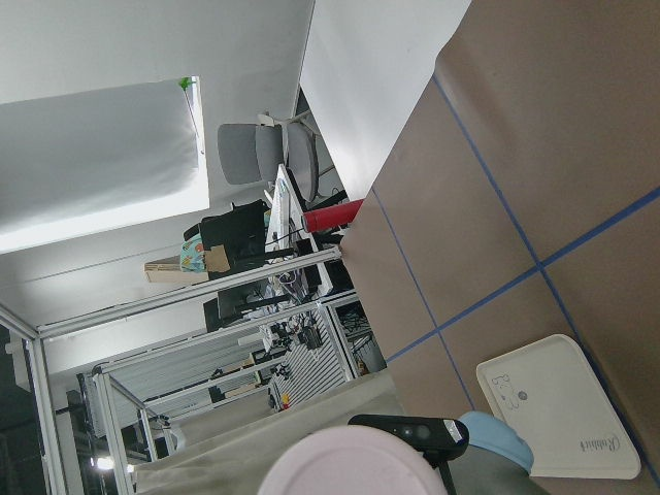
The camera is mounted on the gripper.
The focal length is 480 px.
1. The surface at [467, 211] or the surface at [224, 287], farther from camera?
the surface at [224, 287]
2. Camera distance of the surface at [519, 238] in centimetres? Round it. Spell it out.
seventy-nine centimetres
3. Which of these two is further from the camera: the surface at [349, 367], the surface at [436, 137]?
the surface at [349, 367]
